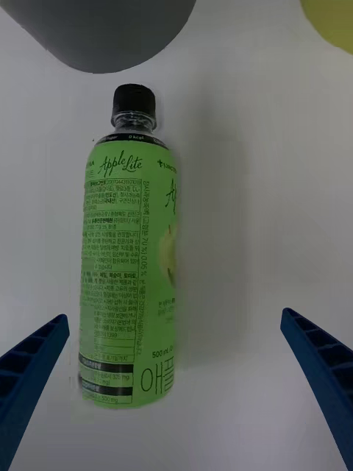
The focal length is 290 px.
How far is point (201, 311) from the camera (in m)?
0.221
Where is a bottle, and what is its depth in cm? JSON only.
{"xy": [128, 299], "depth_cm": 16.8}
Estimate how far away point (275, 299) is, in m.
0.211
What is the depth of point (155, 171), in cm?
18.0
